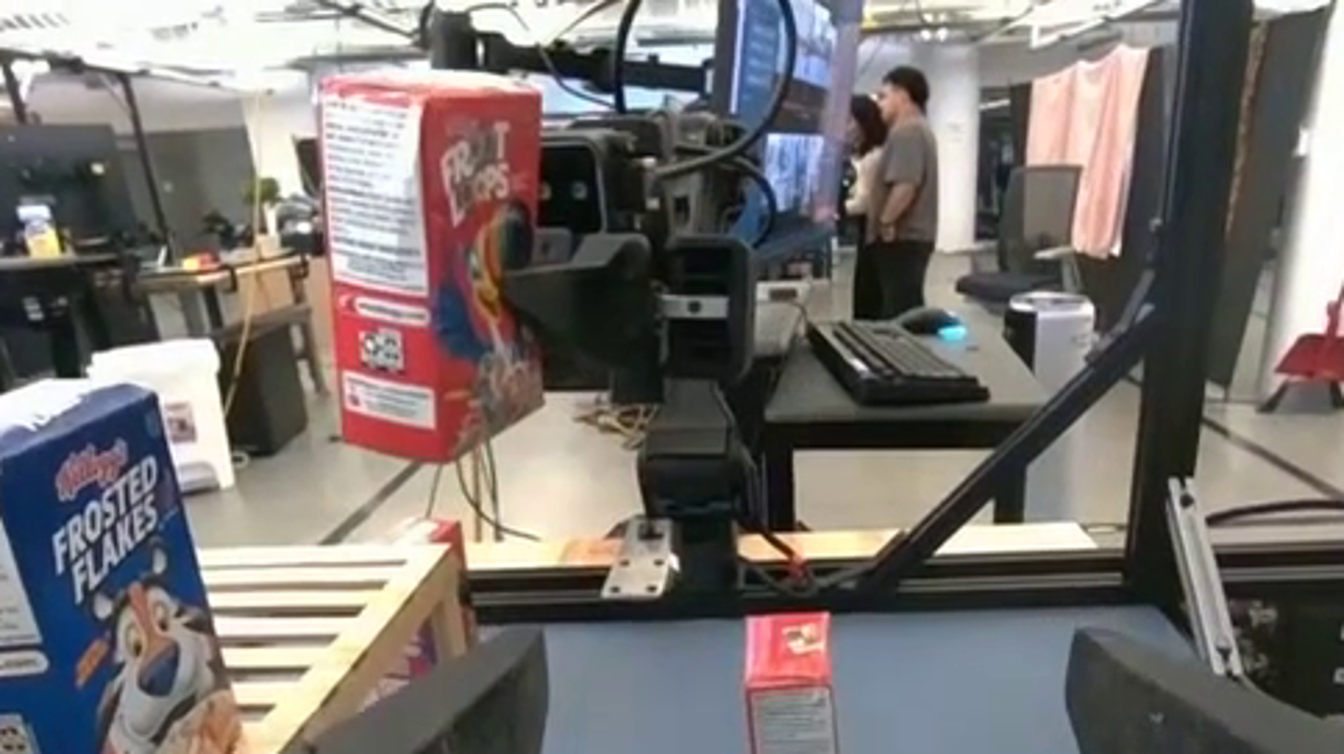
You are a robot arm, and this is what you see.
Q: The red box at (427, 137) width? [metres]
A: Roughly 0.062 m.
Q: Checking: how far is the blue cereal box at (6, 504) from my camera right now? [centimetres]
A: Close to 20.4 cm.
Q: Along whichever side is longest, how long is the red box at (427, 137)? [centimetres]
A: Around 12.2 cm, longest side.
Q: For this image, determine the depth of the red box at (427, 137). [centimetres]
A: Roughly 27.1 cm.
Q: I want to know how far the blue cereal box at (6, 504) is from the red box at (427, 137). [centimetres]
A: 15.0 cm
